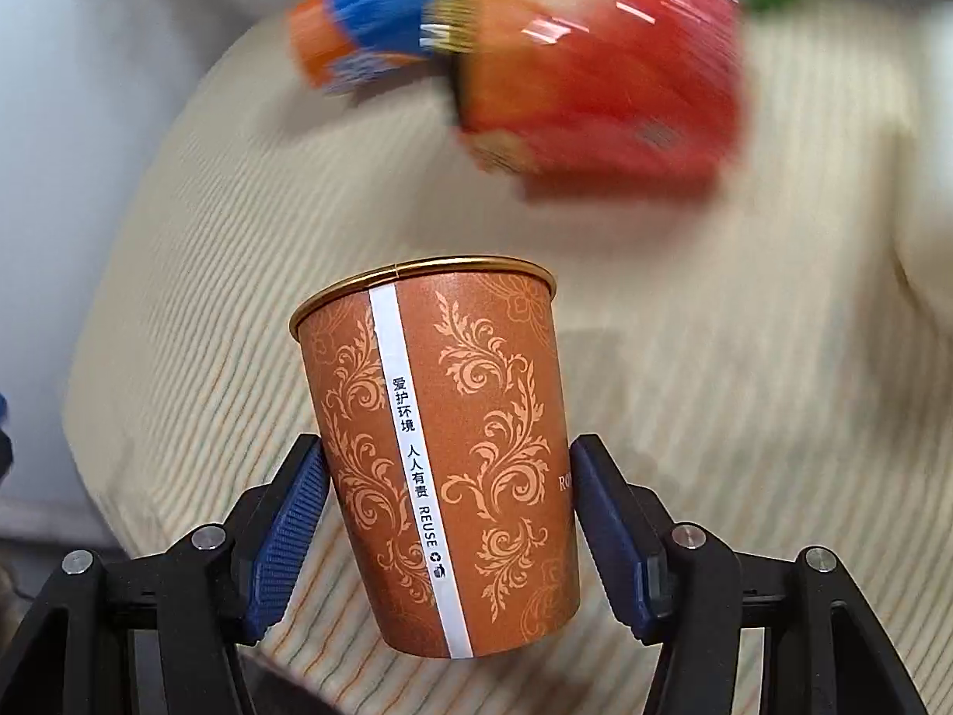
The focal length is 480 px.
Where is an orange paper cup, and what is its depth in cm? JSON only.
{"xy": [452, 464], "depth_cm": 8.4}
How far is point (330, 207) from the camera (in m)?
0.197
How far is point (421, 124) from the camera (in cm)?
19.1
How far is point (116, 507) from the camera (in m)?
0.204
